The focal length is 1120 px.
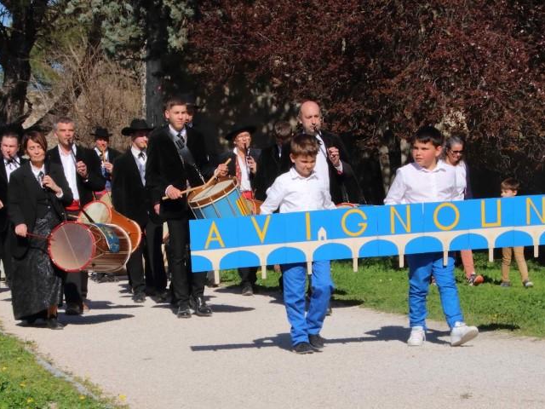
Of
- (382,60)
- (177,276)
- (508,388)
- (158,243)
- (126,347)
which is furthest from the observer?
(382,60)

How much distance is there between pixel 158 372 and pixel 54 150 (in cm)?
438

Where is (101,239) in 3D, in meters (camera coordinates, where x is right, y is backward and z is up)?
(-1.58, -10.38, -0.33)

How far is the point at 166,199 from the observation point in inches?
432

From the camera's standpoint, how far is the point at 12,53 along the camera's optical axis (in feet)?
106

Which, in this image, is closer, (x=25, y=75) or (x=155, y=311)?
(x=155, y=311)

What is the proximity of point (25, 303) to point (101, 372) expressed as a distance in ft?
8.92

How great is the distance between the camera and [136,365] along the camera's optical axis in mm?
8179

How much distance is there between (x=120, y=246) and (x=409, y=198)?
3198 mm

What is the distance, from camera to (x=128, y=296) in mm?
13563

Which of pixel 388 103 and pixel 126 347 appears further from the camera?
pixel 388 103

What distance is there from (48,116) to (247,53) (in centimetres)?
1837

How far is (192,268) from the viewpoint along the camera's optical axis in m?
8.10

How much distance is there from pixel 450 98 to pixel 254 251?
717cm

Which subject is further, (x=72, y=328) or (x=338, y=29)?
(x=338, y=29)

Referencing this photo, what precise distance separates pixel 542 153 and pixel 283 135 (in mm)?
4774

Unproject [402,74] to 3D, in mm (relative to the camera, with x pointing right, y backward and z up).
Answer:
(1706, -14790, 1706)

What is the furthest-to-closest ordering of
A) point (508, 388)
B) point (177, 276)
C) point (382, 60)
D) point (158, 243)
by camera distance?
point (382, 60)
point (158, 243)
point (177, 276)
point (508, 388)

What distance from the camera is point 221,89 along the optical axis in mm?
22742

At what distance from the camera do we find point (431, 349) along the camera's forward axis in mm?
8457

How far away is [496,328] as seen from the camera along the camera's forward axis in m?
9.56

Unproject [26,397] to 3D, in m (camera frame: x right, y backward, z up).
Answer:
(-1.46, -6.67, -1.15)
